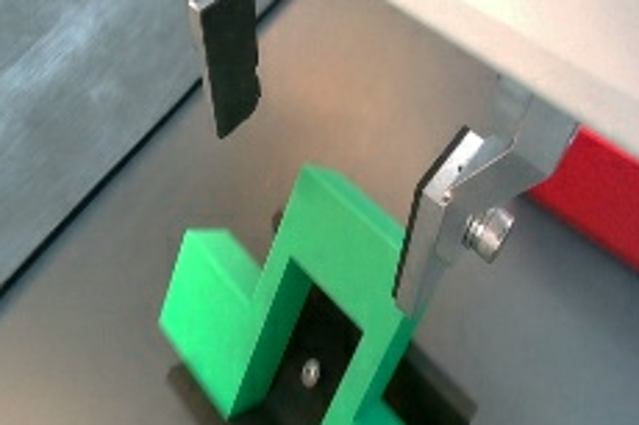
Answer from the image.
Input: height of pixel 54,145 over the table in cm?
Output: 3.1
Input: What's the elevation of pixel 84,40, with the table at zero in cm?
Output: 5.1
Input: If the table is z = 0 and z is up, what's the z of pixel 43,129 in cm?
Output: 3.8
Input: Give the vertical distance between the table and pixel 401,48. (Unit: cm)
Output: 0.0
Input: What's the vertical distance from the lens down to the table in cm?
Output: 23.4
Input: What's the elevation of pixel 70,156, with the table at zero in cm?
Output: 2.3
